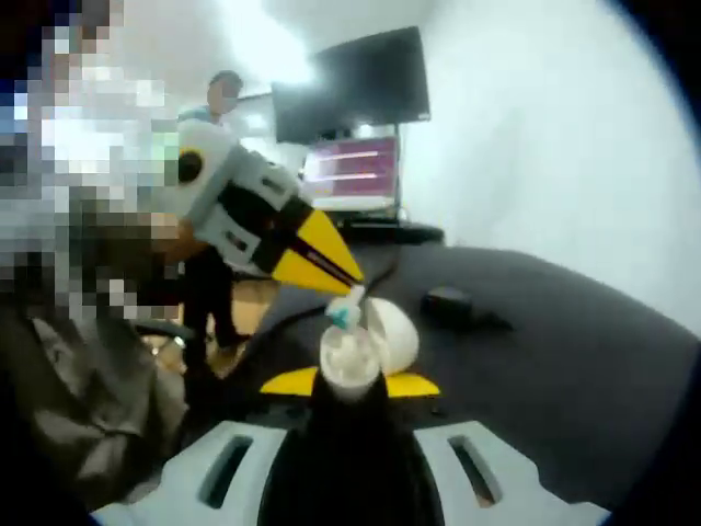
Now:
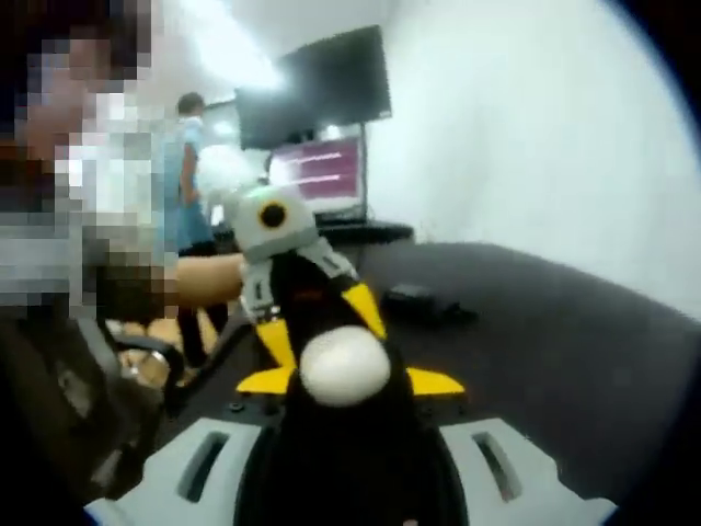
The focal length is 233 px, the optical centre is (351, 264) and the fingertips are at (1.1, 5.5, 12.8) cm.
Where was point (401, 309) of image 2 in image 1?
[438, 313]
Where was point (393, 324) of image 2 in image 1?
[431, 328]
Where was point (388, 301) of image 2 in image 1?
[427, 305]
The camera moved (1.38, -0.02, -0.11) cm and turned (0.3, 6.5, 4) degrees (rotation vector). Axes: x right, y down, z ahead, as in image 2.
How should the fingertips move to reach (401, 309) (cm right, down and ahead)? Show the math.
In image 1: (438, 313)
Lens distortion: too large to triangulate
Depth ≈ 23.0 cm
Right of the camera ≈ 5.1 cm
Down from the camera ≈ 4.6 cm
Offset = (right, down, depth) − fingertips = (5.1, 4.6, 23.0) − (1.1, 5.5, 12.8) = (4.0, -0.9, 10.2) cm
Between the fingers? no
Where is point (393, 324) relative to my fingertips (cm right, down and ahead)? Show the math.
In image 1: (431, 328)
Lens distortion: too large to triangulate
Depth ≈ 21.0 cm
Right of the camera ≈ 4.0 cm
Down from the camera ≈ 5.7 cm
Offset = (right, down, depth) − fingertips = (4.0, 5.7, 21.0) − (1.1, 5.5, 12.8) = (2.9, 0.2, 8.2) cm
Between the fingers? no
